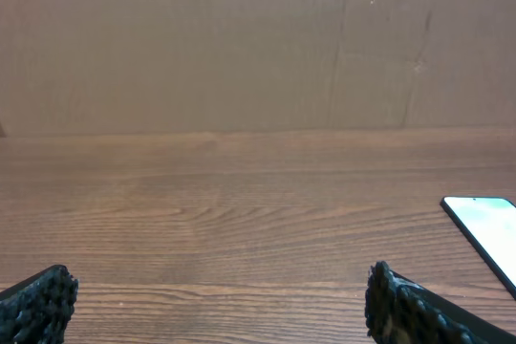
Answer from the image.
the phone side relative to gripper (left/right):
right
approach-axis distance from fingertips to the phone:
214 millimeters
